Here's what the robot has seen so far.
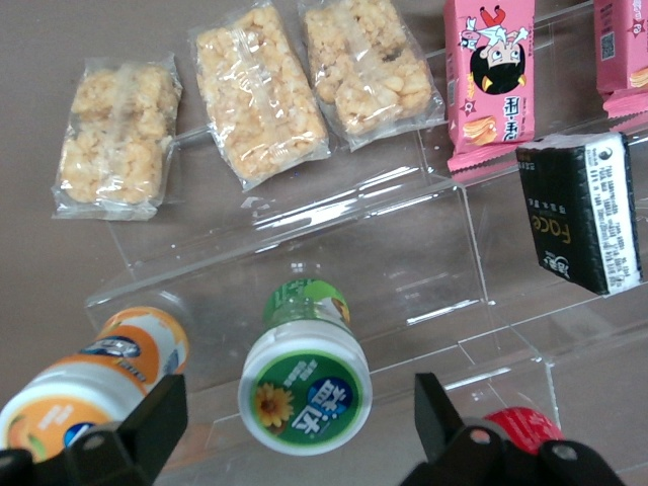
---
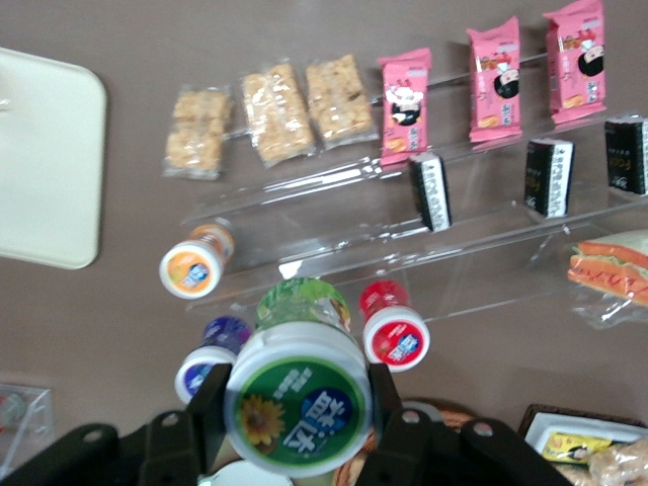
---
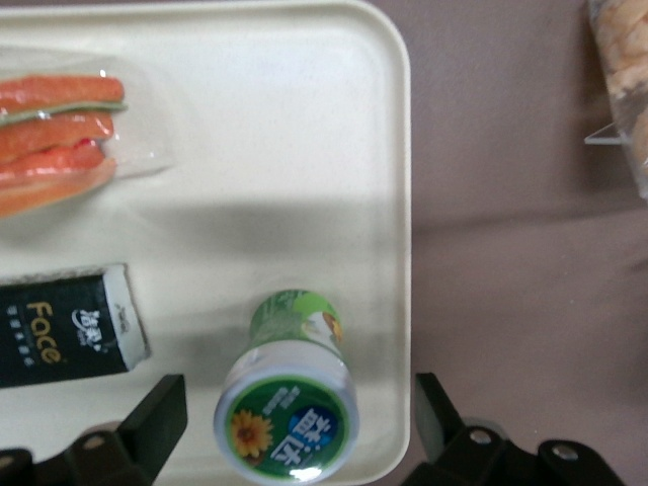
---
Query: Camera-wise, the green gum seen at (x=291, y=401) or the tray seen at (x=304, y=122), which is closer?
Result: The green gum.
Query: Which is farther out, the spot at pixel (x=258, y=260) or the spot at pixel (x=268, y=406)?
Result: The spot at pixel (x=258, y=260).
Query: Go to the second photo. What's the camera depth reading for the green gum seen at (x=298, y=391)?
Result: 13.4 cm.
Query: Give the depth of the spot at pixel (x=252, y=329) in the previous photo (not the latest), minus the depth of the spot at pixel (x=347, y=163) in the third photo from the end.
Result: 11.8 cm.
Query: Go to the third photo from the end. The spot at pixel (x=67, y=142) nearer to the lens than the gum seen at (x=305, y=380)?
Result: No.
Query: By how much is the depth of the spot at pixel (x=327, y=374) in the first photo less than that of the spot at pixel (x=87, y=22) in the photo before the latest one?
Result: 31.0 cm.
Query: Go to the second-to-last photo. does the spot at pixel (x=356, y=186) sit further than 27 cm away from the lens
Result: Yes.
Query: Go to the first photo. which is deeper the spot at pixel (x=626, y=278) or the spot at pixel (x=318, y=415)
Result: The spot at pixel (x=626, y=278).
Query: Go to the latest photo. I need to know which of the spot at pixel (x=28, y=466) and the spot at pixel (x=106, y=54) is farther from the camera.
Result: The spot at pixel (x=106, y=54).
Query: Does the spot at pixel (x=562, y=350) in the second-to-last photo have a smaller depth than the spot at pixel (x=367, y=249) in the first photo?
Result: No.
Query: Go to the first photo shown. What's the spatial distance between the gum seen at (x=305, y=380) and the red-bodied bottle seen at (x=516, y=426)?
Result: 9.9 cm.
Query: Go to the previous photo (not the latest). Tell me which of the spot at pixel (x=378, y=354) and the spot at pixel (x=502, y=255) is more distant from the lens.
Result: The spot at pixel (x=502, y=255).
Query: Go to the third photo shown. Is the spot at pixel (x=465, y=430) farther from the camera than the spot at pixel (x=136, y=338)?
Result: No.
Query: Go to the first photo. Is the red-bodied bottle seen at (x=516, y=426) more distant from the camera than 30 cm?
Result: No.
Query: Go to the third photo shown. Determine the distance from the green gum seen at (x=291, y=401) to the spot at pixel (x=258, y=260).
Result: 9.1 cm.
